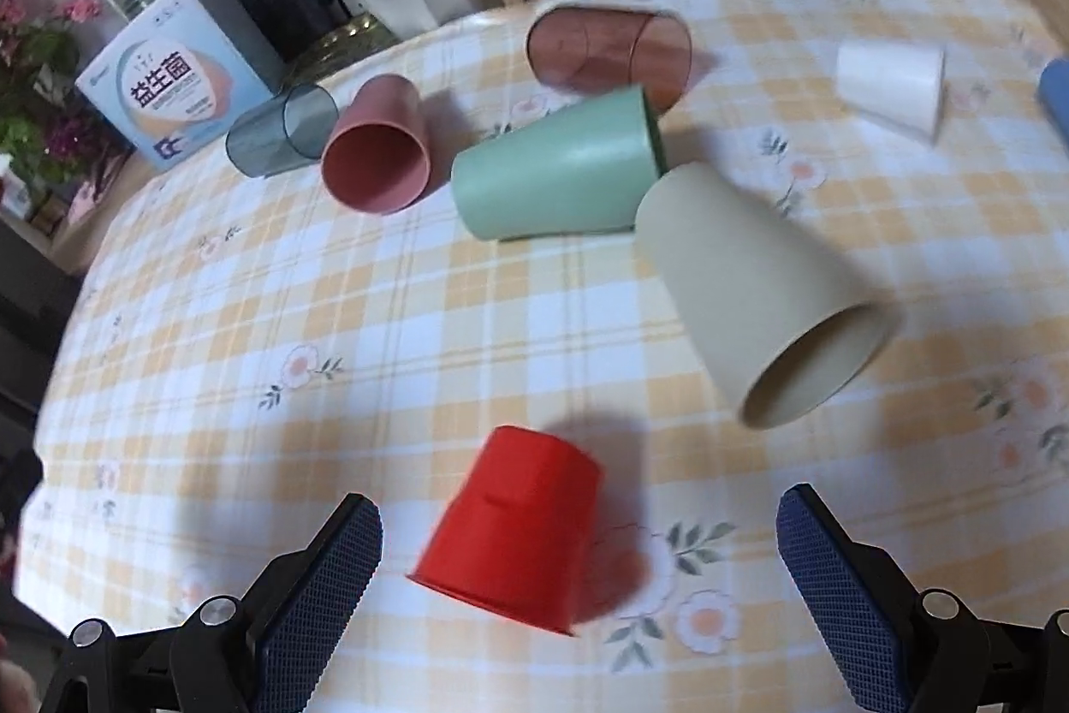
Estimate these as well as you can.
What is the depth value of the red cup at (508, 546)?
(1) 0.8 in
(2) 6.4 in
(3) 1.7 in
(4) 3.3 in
2
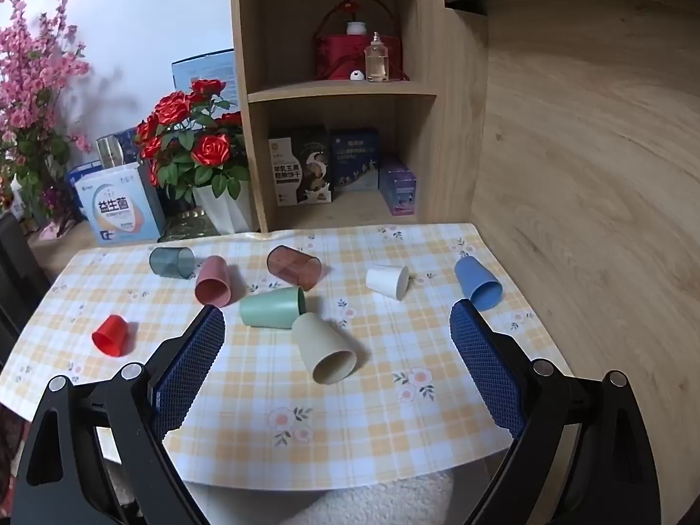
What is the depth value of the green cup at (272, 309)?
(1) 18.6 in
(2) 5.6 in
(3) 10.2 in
1
